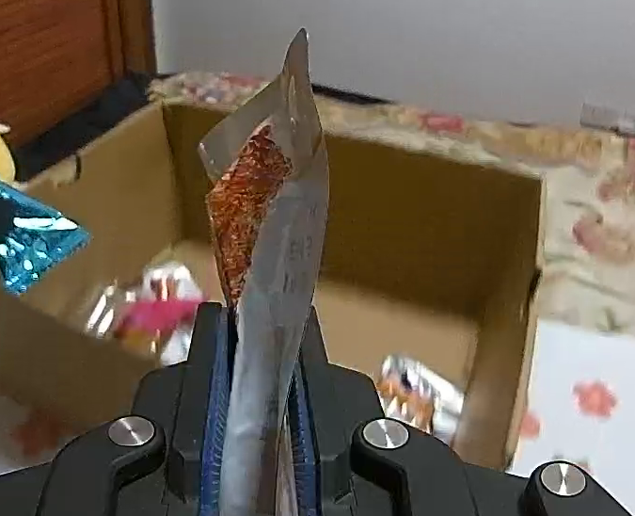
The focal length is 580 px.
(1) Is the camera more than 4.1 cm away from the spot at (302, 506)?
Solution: yes
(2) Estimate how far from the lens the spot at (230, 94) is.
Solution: around 140.8 cm
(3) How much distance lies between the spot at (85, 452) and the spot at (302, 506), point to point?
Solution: around 3.2 cm
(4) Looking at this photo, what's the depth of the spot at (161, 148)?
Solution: around 45.6 cm
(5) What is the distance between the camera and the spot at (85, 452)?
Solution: around 7.6 cm
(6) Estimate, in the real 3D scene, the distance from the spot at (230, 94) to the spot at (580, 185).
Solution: around 87.5 cm
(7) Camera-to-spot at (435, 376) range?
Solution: around 38.7 cm
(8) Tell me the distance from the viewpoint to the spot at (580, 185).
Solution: around 116.3 cm
